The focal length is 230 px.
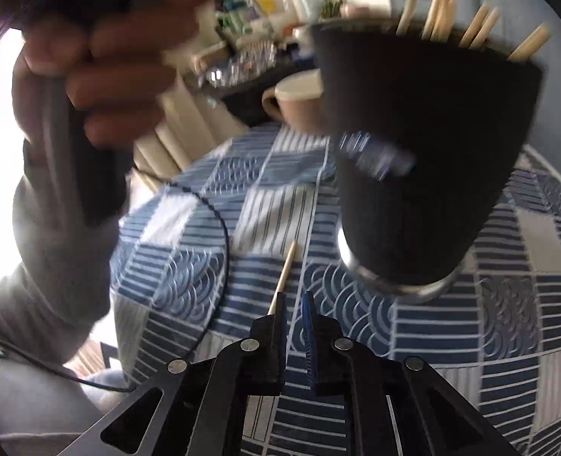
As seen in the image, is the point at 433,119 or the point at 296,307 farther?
the point at 296,307

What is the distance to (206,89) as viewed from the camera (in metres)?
0.371

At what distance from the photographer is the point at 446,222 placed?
0.272 feet

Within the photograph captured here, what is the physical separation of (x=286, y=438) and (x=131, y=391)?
0.510 ft

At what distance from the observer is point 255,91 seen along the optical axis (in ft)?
0.987

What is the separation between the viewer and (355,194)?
0.109 m

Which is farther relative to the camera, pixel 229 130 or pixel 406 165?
pixel 229 130

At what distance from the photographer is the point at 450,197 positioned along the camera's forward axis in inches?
2.82

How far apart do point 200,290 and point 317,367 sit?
0.509ft

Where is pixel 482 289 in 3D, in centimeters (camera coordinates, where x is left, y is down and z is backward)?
(-15.8, 4.6, -12.8)

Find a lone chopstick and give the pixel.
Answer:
(285,272)

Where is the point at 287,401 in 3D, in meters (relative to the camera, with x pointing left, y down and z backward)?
(-0.004, 0.117, -0.127)

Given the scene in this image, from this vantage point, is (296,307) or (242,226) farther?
(242,226)

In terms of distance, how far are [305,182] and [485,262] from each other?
0.188m

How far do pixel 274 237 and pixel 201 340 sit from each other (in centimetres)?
11.1

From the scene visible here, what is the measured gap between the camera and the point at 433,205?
0.078 m

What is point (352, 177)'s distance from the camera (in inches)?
4.05

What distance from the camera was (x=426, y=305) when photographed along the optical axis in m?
0.139
